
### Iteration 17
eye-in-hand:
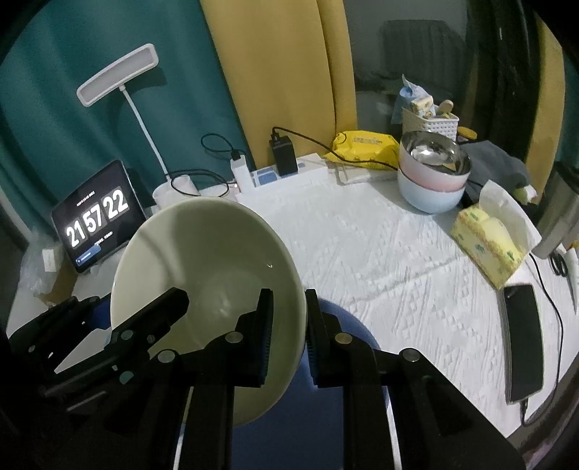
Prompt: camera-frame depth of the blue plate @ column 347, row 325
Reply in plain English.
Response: Close to 160 millimetres.


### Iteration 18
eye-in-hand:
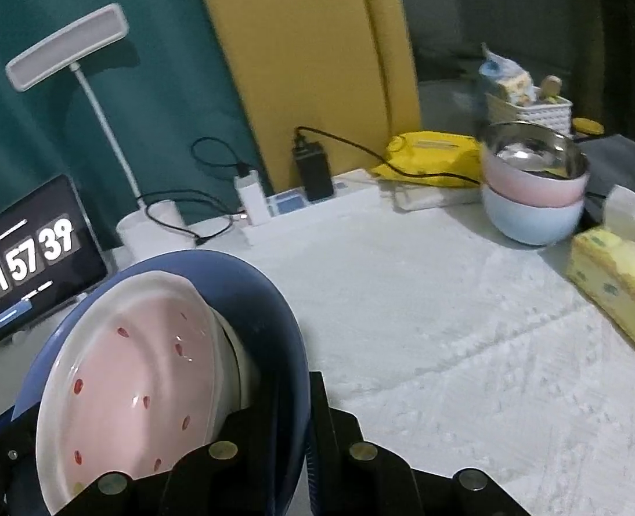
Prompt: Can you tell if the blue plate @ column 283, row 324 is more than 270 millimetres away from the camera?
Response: no

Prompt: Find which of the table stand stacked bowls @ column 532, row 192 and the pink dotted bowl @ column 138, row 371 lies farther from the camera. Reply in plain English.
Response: The farther one is the table stand stacked bowls.

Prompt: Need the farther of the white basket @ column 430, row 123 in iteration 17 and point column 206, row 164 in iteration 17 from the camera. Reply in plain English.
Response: Point column 206, row 164 in iteration 17 is farther.

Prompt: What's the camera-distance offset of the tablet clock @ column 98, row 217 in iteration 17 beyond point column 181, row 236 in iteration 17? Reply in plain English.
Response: Around 234 millimetres deeper.

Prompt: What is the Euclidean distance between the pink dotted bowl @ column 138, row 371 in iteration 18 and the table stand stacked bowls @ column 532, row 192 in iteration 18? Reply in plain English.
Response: 333 millimetres or so.

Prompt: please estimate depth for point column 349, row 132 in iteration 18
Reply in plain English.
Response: It's about 464 millimetres away.

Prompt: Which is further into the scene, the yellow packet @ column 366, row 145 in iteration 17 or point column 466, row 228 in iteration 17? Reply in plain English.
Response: The yellow packet @ column 366, row 145 in iteration 17 sits farther back.

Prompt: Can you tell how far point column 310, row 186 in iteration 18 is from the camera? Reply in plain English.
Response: The depth is 446 millimetres.

